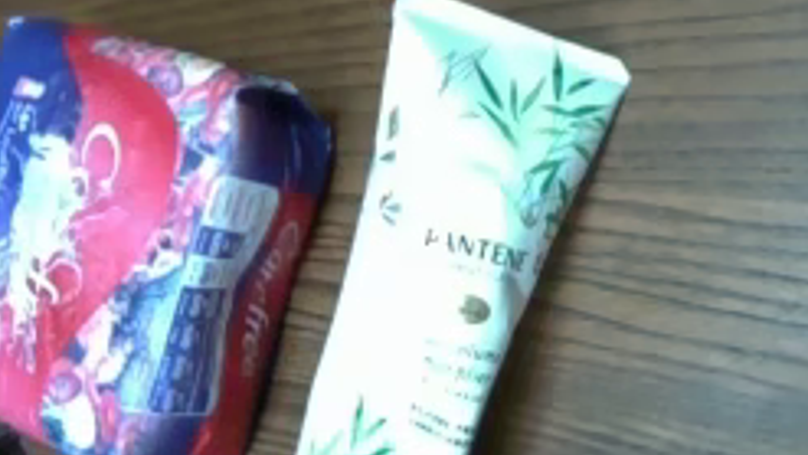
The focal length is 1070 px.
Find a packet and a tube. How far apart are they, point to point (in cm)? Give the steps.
Packet: pixel (142, 155), depth ≈ 31.9 cm
Tube: pixel (498, 103), depth ≈ 30.5 cm
Offset across the image ≈ 10.9 cm
Depth offset = 31.9 - 30.5 = 1.4 cm
Straight-line distance = √(offset across the image² + depth offset²) = √(10.9² + 1.4²) = 11.0 cm
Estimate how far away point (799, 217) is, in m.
0.31
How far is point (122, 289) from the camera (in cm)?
31.8
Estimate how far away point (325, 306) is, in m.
0.36
